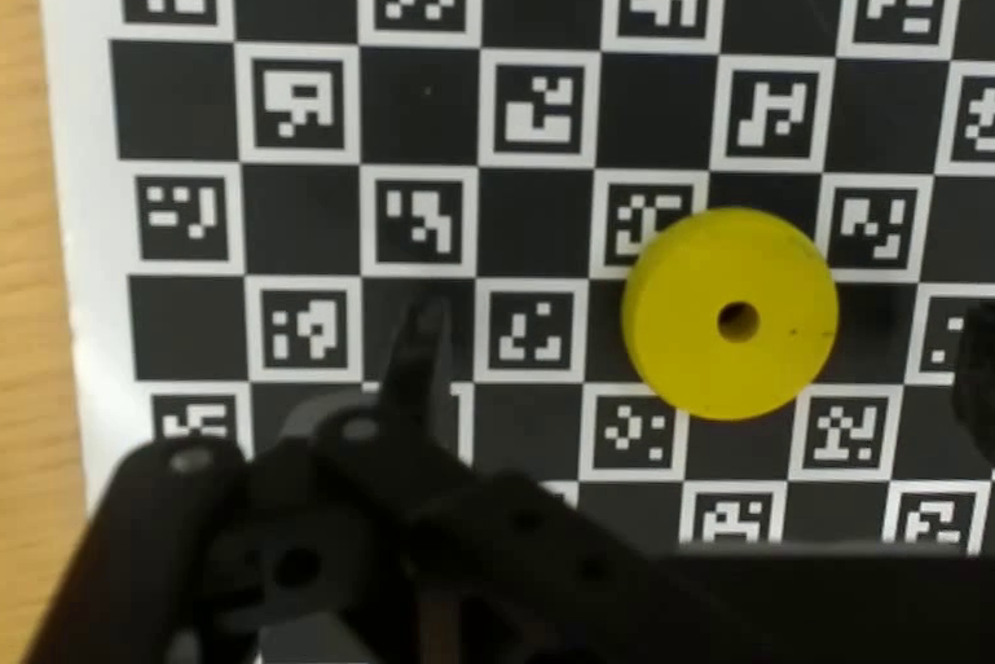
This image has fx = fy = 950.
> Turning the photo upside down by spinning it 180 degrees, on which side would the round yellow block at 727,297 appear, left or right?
Left
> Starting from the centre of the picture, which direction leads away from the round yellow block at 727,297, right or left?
Left
